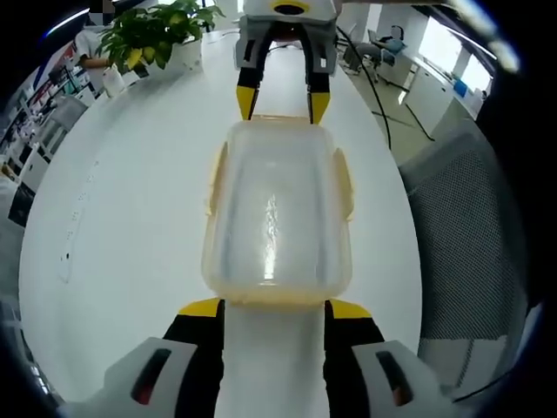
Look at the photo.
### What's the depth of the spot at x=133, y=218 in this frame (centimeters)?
20.5 cm

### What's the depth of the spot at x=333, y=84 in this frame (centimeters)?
37.6 cm

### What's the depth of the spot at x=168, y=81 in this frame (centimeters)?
39.0 cm

